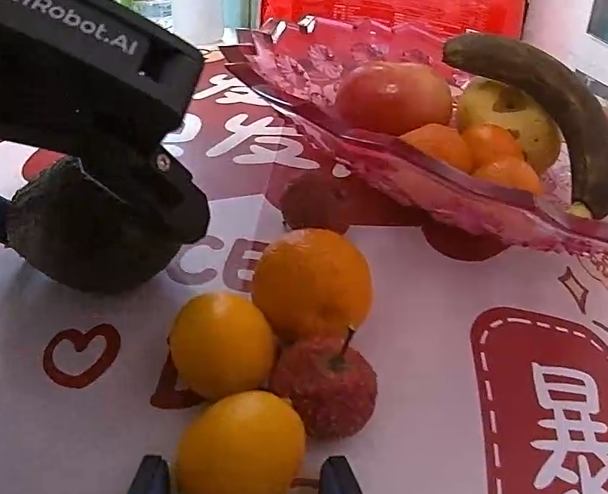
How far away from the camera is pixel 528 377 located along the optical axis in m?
0.157

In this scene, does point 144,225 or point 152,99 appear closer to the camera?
point 152,99

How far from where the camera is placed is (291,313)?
13.3 cm

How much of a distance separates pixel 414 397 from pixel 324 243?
61 millimetres

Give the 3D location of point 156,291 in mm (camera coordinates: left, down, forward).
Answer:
(59, 17, 168)

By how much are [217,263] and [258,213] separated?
4.1 centimetres

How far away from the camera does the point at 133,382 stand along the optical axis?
13.5cm

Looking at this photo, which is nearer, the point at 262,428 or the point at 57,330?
the point at 262,428

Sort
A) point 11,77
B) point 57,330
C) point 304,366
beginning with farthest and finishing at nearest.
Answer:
point 57,330
point 304,366
point 11,77

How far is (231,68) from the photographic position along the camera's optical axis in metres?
0.179

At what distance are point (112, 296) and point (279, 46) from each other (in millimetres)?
186

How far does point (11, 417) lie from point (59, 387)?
2.1 cm

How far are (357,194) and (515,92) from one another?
0.412 ft

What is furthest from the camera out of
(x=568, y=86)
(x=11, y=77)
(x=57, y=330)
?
(x=568, y=86)

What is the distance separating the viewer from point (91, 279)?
0.461 feet

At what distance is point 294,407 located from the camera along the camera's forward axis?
0.374ft

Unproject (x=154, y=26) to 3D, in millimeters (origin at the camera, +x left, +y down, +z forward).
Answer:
(27, -46, 77)

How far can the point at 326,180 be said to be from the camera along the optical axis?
0.623 ft

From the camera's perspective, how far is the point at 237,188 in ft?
0.753

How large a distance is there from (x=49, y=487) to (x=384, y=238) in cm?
17.6

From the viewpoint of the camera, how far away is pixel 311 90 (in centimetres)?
26.7

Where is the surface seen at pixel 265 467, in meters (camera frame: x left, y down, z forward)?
(0.008, 0.052, 0.095)

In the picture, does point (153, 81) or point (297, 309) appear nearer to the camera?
point (153, 81)
